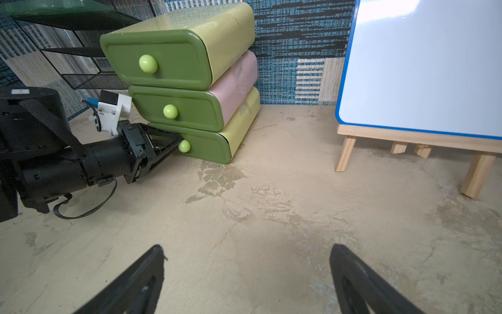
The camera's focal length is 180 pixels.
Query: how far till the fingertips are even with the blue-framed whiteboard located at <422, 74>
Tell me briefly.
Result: Around 7.8 inches to go.
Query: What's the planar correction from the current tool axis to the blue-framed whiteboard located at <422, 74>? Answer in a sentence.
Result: The gripper should go 9.3 inches to the right and 2.9 inches up.
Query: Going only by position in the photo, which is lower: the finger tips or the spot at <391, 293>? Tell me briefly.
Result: In the photo, the spot at <391, 293> appears lower than the finger tips.
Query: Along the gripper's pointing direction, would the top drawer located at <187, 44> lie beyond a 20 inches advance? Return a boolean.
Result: false
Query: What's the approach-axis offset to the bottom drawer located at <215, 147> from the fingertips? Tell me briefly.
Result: 10.1 inches from the fingertips.
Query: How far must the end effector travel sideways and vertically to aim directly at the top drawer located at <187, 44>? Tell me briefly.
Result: I'd say 3.3 inches to the left and 4.2 inches up.
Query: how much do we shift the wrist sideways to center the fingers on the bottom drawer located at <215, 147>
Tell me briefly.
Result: About 2.6 inches to the left, I think.
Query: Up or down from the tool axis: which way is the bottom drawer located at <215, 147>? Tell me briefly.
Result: Go down.
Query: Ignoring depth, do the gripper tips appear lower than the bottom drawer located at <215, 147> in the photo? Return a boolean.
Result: True.
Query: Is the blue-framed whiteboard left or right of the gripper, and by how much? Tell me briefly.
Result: Around 9.3 inches to the right.
